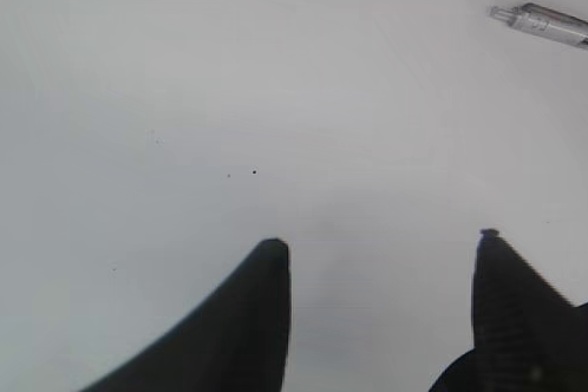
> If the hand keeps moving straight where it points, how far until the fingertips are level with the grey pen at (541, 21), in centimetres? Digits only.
22
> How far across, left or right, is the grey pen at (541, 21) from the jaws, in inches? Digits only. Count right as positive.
3
